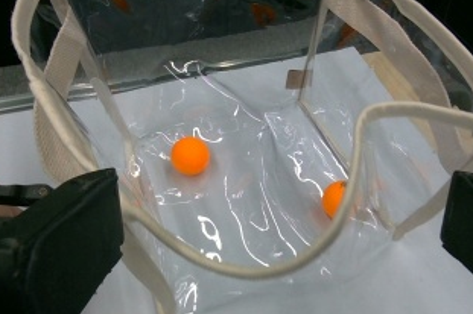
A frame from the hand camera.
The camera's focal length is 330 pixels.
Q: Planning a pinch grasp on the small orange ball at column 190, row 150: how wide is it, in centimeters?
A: 3.9 centimeters
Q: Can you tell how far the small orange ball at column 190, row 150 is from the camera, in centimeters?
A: 33.8 centimeters
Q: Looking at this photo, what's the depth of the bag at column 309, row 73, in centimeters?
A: 37.8 centimeters
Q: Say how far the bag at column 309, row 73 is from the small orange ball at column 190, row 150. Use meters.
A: 0.161 meters
